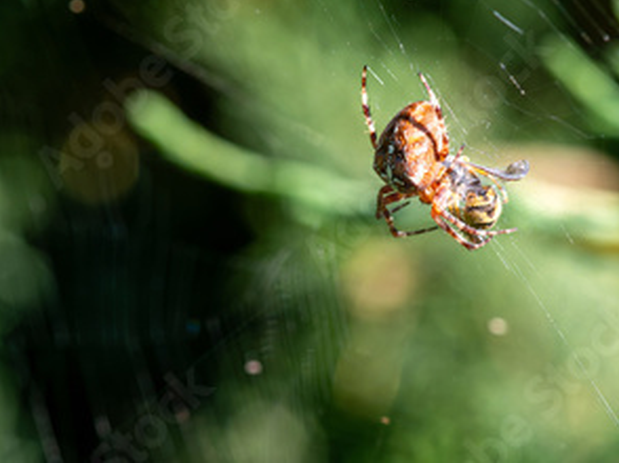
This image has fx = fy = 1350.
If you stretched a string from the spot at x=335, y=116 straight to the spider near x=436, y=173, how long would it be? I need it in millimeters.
15 mm
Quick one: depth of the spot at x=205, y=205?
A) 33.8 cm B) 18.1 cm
B)
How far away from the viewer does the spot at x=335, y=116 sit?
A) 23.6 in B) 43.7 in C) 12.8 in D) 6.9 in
D)
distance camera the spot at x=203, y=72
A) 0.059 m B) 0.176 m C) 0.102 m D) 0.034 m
B)
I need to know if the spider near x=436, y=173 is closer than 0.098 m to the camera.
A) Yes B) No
B)
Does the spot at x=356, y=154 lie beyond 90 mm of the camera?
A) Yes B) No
A)
